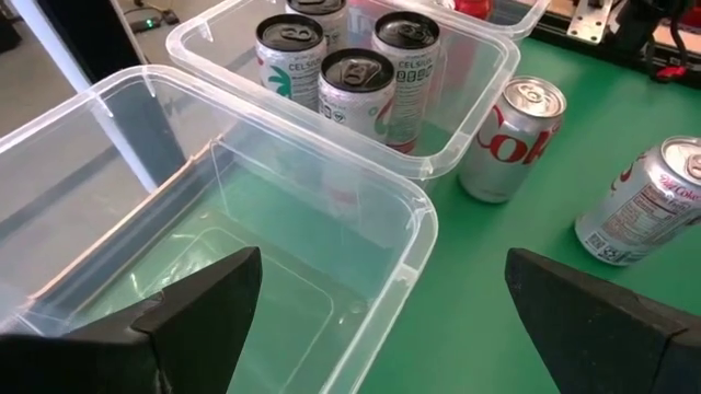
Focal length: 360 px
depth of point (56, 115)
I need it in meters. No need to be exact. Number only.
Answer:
0.23
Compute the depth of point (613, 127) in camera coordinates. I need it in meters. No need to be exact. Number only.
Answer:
0.47
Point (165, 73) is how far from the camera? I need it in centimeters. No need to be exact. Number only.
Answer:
26
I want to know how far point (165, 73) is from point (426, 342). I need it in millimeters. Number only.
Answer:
298
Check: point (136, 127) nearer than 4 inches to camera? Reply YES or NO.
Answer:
NO
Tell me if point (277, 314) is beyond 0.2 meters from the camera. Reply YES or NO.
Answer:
YES
